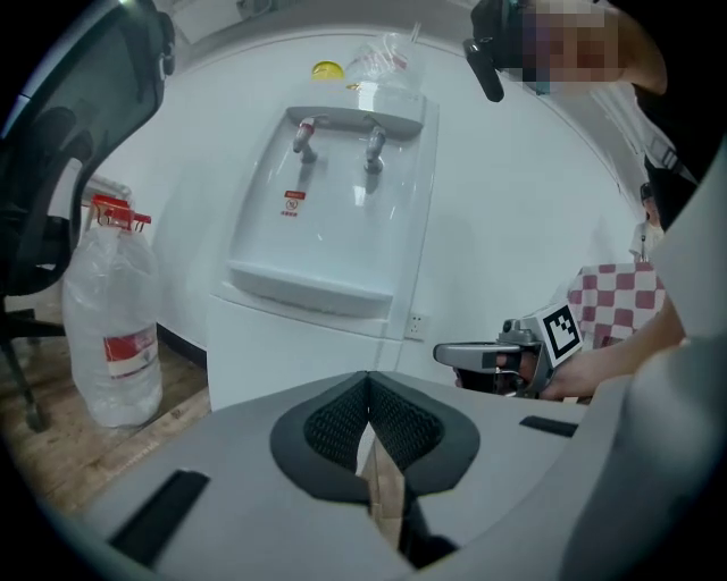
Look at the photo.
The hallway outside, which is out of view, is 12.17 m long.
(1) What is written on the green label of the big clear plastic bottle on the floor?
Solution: The label on that bottle is red and white, not green.
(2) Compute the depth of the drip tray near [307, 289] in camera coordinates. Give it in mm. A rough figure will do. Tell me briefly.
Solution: Roughly 188mm.
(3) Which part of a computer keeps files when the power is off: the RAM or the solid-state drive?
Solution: The solid-state drive.
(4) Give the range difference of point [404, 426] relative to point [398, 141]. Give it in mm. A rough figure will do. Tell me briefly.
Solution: -171mm.
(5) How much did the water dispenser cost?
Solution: The photo can't show what the dispenser cost.
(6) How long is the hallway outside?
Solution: 12.17 m
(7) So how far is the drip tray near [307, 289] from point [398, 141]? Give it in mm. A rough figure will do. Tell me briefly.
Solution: 287mm
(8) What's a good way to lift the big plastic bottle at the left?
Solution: By its red handle, keeping it upright.
